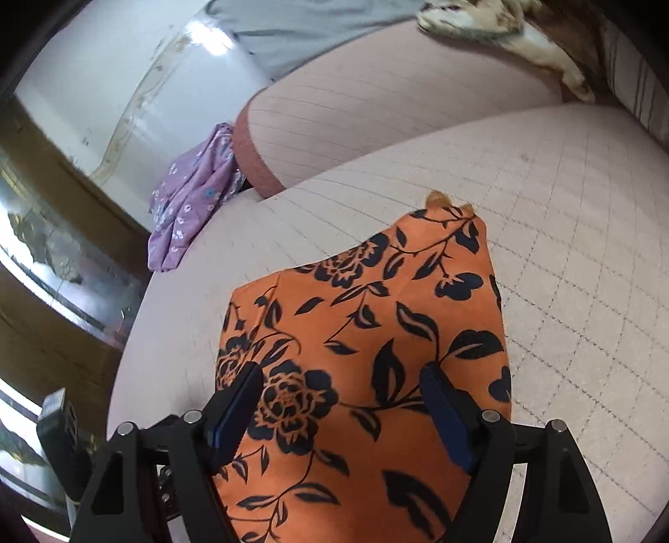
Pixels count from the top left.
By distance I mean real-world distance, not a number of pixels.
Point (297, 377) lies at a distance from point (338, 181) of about 33.1 cm.
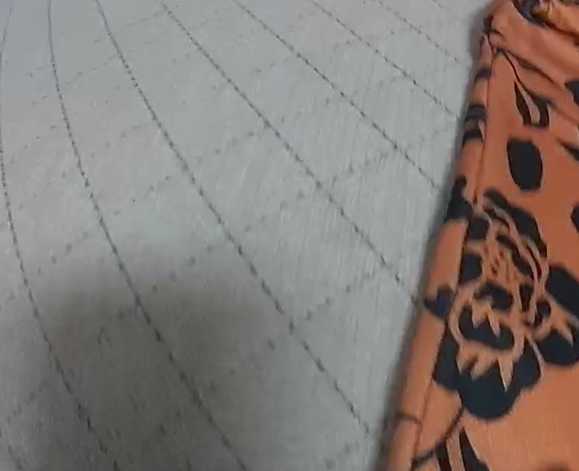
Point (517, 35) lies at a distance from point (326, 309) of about 18.1 cm.
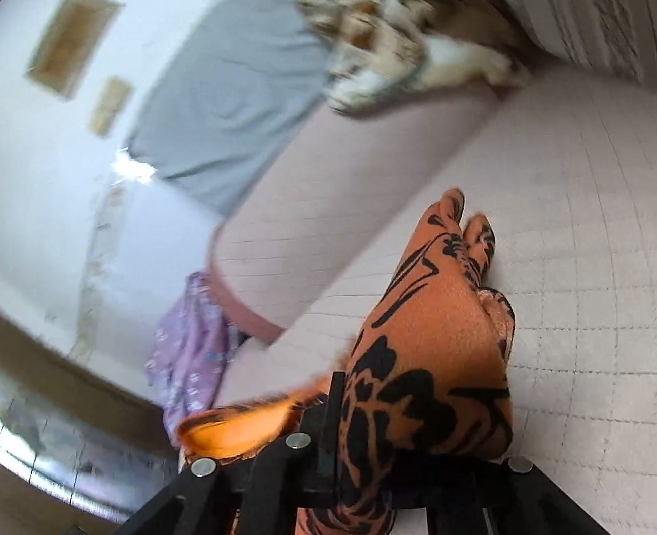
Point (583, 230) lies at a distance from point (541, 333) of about 9.6 cm.
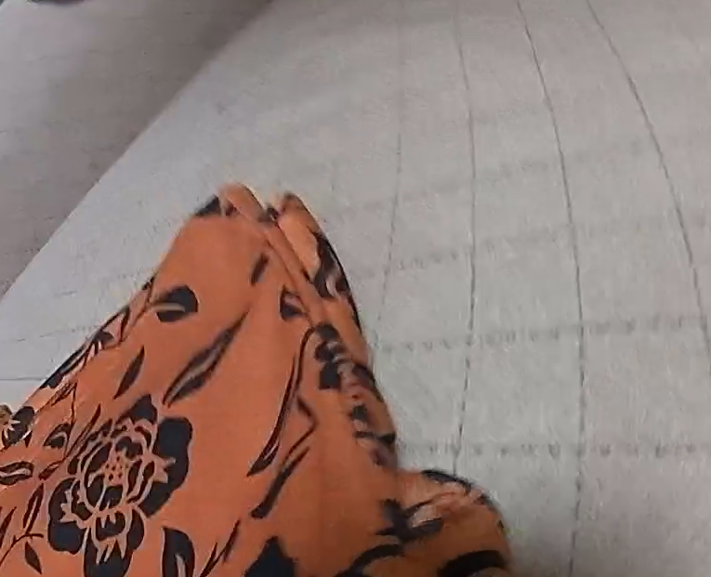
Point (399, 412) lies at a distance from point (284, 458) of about 3.6 cm.
